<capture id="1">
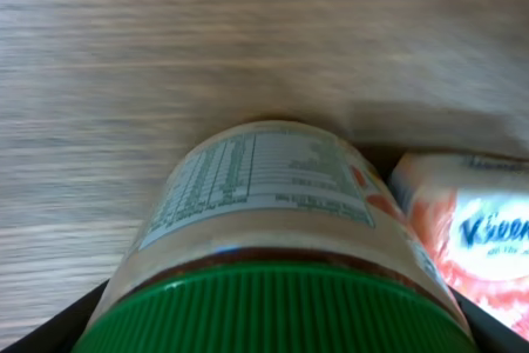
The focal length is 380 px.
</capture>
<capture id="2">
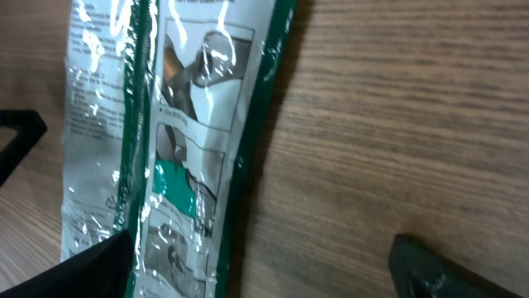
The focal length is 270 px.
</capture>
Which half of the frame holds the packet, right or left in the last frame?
left

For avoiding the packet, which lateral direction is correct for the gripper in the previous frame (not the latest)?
left

